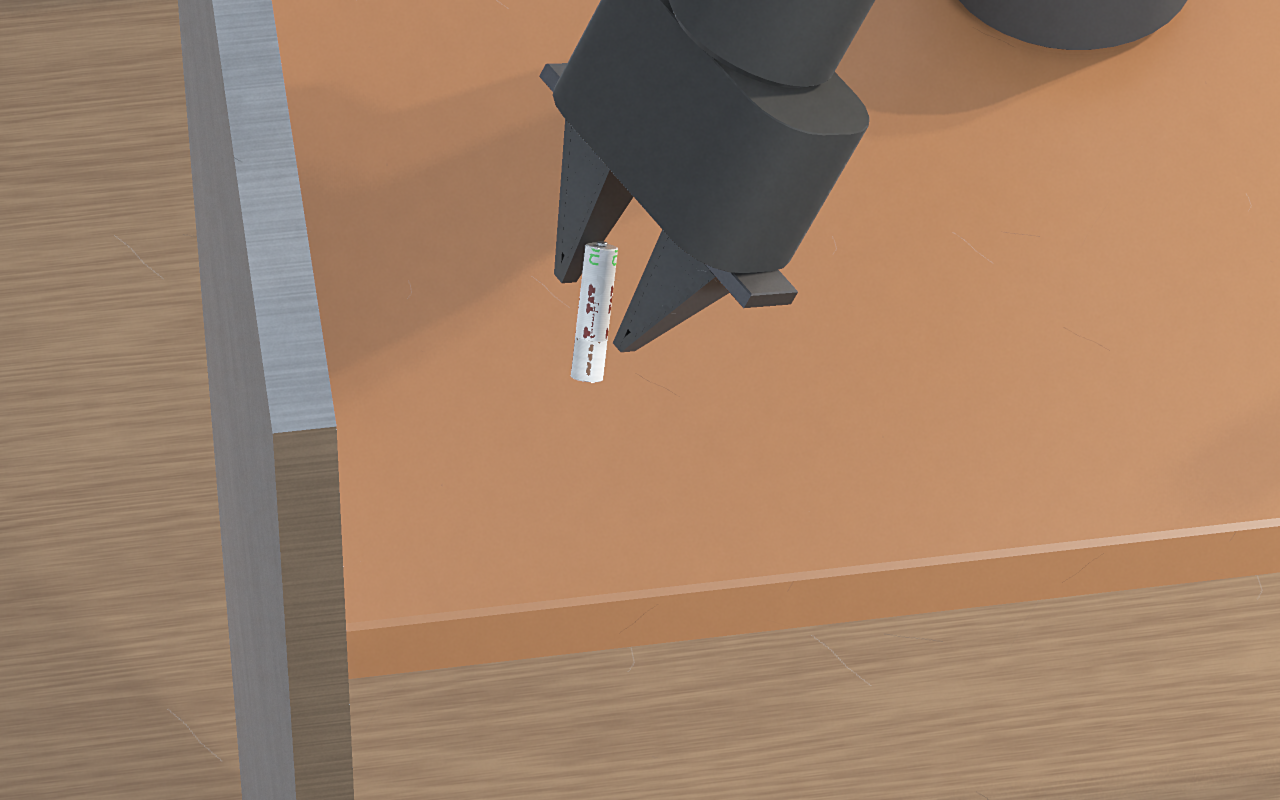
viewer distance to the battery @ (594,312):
1.39 m
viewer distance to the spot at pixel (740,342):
1.52 m
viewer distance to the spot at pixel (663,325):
1.37 m
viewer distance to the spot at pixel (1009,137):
1.59 m
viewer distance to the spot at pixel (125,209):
2.70 m
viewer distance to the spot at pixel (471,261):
1.55 m
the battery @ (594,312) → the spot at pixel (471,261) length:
0.17 m
